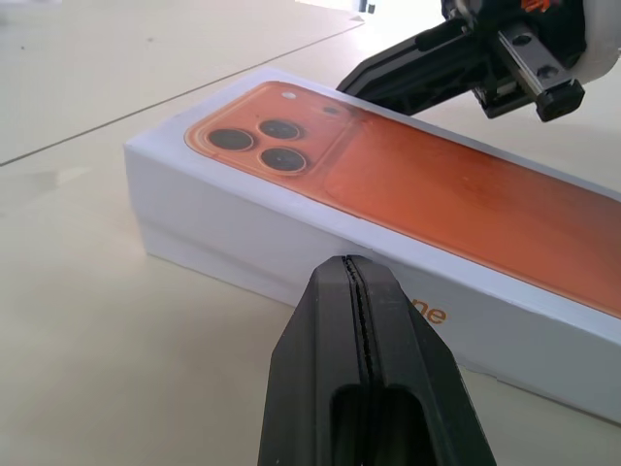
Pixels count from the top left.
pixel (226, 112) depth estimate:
13.4 cm
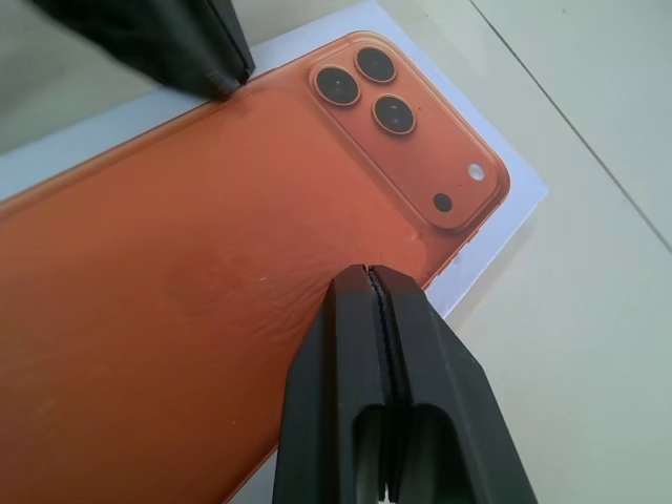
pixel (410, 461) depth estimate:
6.1 cm
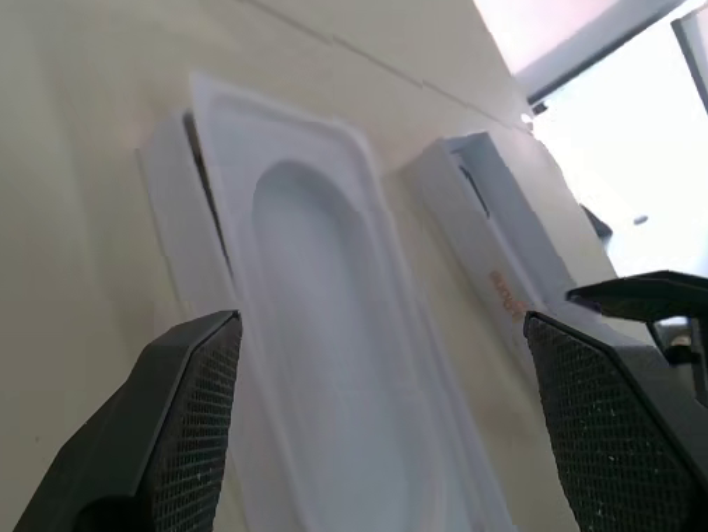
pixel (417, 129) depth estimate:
36.0 cm
